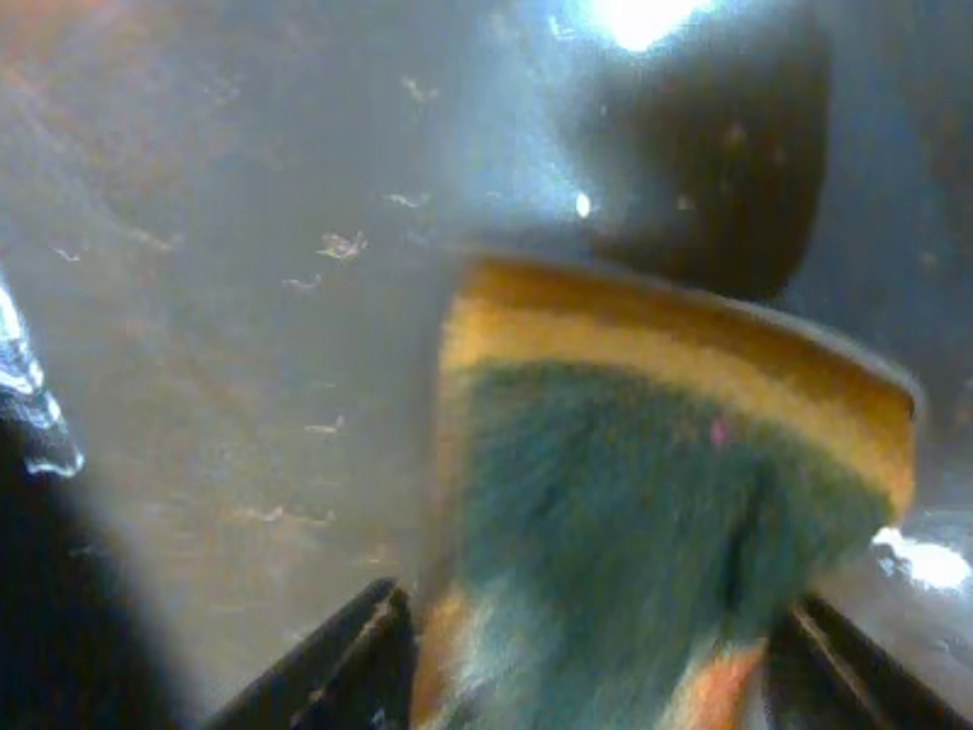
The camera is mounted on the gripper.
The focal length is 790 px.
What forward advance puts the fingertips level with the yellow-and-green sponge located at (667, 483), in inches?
Approximately 0.3 in
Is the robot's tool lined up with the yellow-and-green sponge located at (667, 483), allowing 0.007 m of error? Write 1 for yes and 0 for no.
0
